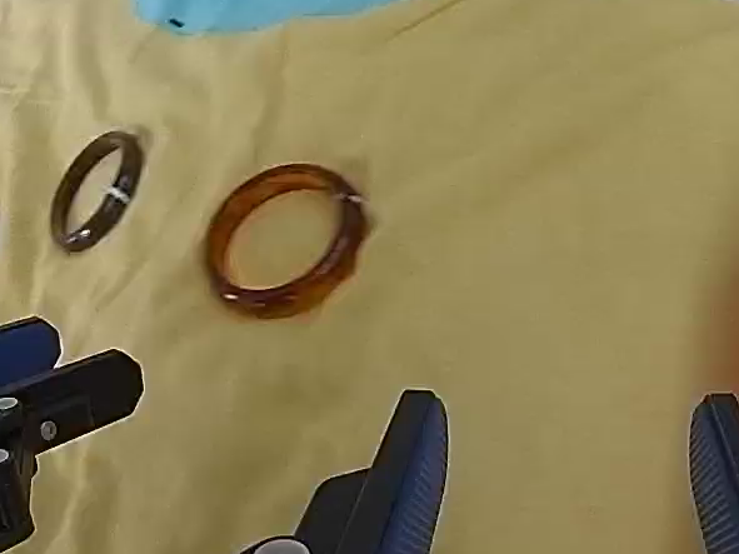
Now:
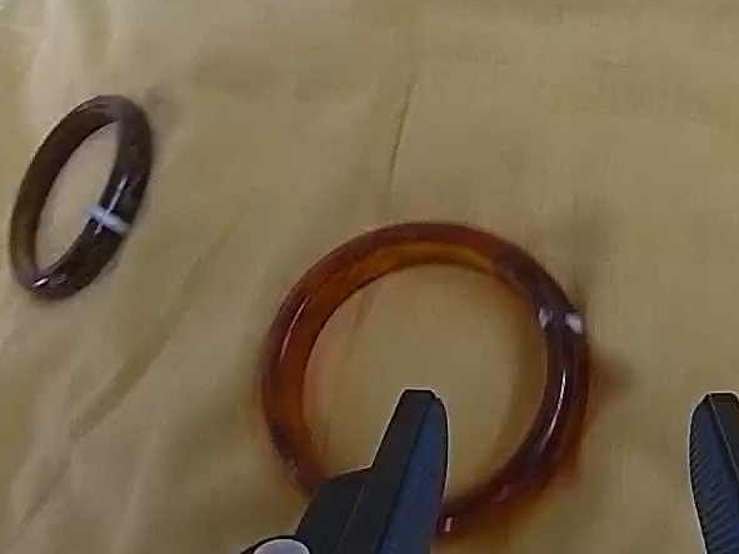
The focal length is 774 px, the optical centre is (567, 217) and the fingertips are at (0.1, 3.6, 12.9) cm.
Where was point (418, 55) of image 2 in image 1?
[285, 87]
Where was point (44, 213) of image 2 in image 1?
[72, 204]
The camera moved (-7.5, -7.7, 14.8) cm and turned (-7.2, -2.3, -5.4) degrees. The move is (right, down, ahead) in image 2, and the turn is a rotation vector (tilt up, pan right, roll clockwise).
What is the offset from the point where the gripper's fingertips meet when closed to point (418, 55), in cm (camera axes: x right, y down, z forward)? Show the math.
Match in image 1: (285, 87)
Lens distortion: too large to triangulate
Estimated depth ≈ 20.5 cm
Right of the camera ≈ -4.1 cm
Down from the camera ≈ -4.4 cm
From the fingertips = (right, down, depth) − fingertips = (-4.1, -4.4, 20.5) − (0.1, 3.6, 12.9) = (-4.2, -8.0, 7.6) cm
Would closing now pinch that exact spot? no
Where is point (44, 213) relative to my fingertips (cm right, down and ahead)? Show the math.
Match in image 1: (72, 204)
Lens distortion: too large to triangulate
Estimated depth ≈ 22.3 cm
Right of the camera ≈ -18.1 cm
Down from the camera ≈ -0.1 cm
From the fingertips = (right, down, depth) − fingertips = (-18.1, -0.1, 22.3) − (0.1, 3.6, 12.9) = (-18.2, -3.7, 9.4) cm
Would closing now pinch that exact spot? no
